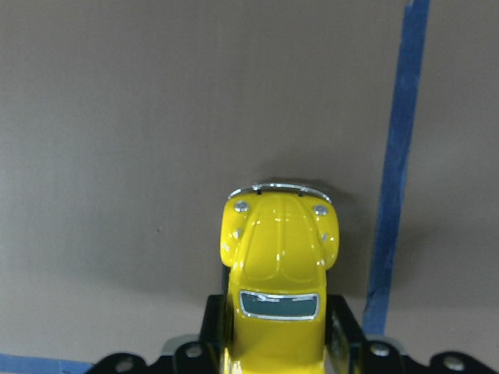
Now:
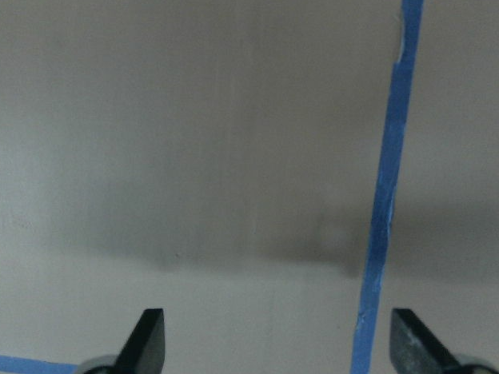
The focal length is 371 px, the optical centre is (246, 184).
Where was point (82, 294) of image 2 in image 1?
[54, 234]
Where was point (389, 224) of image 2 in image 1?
[411, 130]
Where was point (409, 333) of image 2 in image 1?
on the gripper
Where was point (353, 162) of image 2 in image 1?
[365, 57]
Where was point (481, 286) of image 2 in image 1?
out of view
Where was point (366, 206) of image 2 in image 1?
[383, 110]
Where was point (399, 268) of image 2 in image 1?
[423, 183]
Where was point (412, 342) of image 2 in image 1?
on the gripper
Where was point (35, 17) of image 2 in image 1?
out of view
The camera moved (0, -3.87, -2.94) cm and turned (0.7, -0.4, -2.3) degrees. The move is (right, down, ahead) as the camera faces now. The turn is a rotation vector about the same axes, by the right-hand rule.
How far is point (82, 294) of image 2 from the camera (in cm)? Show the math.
Match in image 1: (54, 234)
Lens distortion: small
Without the rotation = (54, 234) rotated by (-0.7, 0.4, 2.3) degrees = (55, 231)
Parallax in y = 231 - 294 = -63 px
Pixels from centre = 231 - 184 = 47 px
Depth = (focal length * move down - pixels from centre * move ahead) / parallax = (371 * (-3.87) - 47 * (-2.94)) / (-63) = (-1435.77 - (-138.18)) / (-63) = -1297.59 / (-63) = 20.6 cm
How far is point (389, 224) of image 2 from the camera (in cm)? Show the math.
Match in image 1: (411, 130)
Lens distortion: small
Without the rotation = (411, 130) rotated by (-0.7, 0.4, 2.3) degrees = (416, 141)
Parallax in y = 141 - 224 = -83 px
Pixels from centre = 141 - 184 = -43 px
Depth = (focal length * move down - pixels from centre * move ahead) / parallax = (371 * (-3.87) - (-43) * (-2.94)) / (-83) = (-1435.77 - 126.42) / (-83) = -1562.19 / (-83) = 18.8 cm
